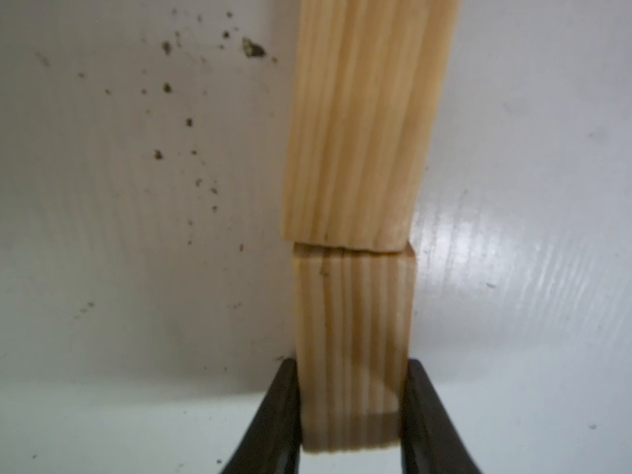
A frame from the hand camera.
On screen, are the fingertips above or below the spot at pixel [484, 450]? Above.
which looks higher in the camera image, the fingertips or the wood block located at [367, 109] The wood block located at [367, 109].
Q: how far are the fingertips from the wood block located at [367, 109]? 76 mm.
